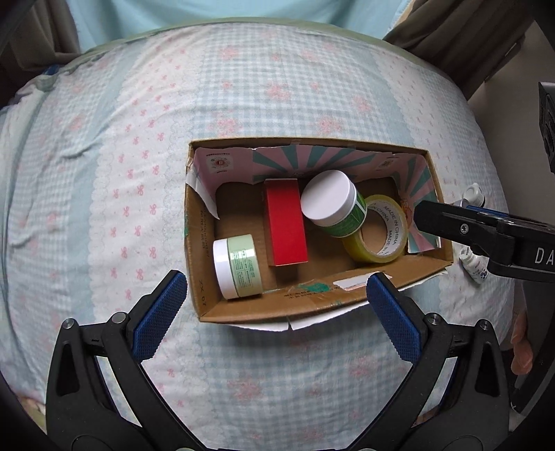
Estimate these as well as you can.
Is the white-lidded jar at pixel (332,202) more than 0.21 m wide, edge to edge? no
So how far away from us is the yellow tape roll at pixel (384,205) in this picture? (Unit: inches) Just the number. 11.2
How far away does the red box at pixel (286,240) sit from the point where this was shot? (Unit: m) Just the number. 0.240
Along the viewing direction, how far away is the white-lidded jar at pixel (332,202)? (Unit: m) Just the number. 0.227
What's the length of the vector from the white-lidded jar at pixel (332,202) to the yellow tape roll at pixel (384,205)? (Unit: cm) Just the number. 11.1
